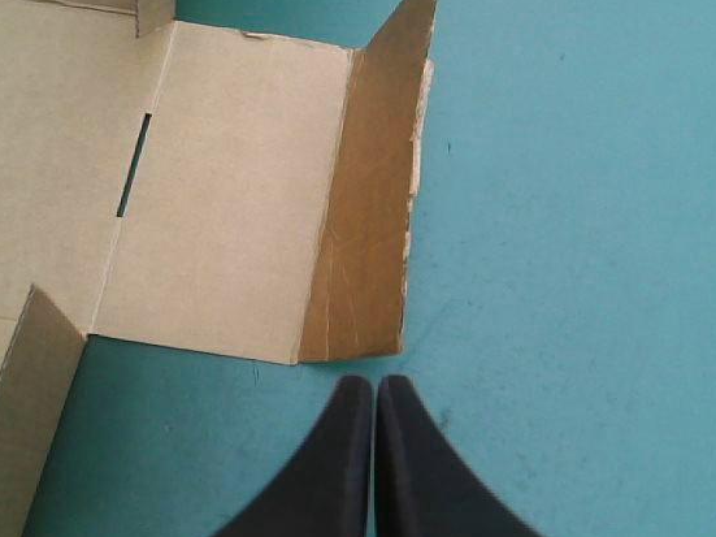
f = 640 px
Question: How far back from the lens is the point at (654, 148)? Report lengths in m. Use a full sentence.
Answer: The camera sees the point at (654, 148) at a depth of 0.36 m.

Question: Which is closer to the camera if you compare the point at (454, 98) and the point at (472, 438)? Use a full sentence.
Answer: Of the point at (454, 98) and the point at (472, 438), the lower depth value goes to the point at (472, 438).

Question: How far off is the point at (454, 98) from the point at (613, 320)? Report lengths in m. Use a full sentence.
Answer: The point at (613, 320) and the point at (454, 98) are 0.15 m apart.

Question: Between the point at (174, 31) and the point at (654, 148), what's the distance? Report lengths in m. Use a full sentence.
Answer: The distance separating the point at (174, 31) and the point at (654, 148) is roughly 0.28 m.

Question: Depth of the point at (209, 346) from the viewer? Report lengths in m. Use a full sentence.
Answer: The range from the camera to the point at (209, 346) is 0.32 m.

